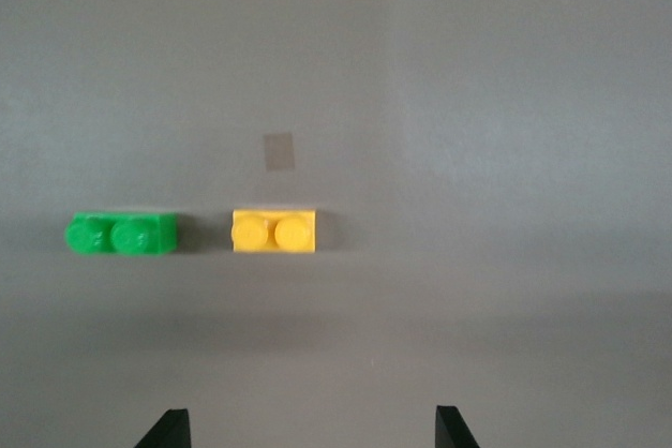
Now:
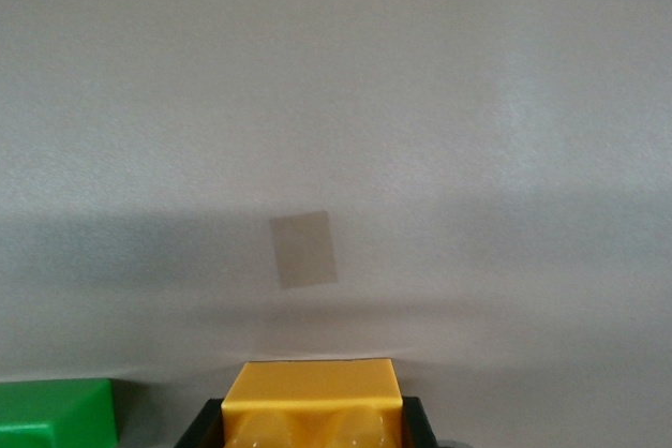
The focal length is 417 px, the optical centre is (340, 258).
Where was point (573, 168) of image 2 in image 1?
[415, 120]
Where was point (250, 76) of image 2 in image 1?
[257, 63]
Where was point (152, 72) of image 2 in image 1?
[209, 57]
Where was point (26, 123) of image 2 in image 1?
[144, 78]
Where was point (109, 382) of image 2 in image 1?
[178, 214]
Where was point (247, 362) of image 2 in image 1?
[247, 208]
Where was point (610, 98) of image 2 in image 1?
[433, 86]
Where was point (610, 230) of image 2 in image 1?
[432, 153]
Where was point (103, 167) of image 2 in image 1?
[181, 103]
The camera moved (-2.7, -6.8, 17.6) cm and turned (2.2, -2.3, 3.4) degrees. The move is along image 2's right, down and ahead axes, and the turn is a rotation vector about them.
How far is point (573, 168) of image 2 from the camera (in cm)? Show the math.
Match in image 1: (415, 120)
Lens distortion: small
With the camera's turn undone = (415, 120) rotated by (-2.2, 2.3, -3.4) degrees = (424, 132)
Disparity in x = 424 - 573 = -149 px
Pixels from centre = 424 - 340 = 84 px
Depth = (focal length * move right - pixels from centre * move ahead) / disparity = (417 * (-2.7) - 84 * 17.6) / (-149) = (-1125.9 - 1478.4) / (-149) = -2604.3 / (-149) = 17.5 cm
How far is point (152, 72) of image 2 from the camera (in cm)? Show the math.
Match in image 1: (209, 57)
Lens distortion: small
With the camera's turn undone = (209, 57) rotated by (-2.2, 2.3, -3.4) degrees = (218, 86)
Disparity in x = 218 - 152 = 66 px
Pixels from centre = 218 - 340 = -122 px
Depth = (focal length * move right - pixels from centre * move ahead) / disparity = (417 * (-2.7) - (-122) * 17.6) / 66 = (-1125.9 - (-2147.2)) / 66 = 1021.3 / 66 = 15.5 cm
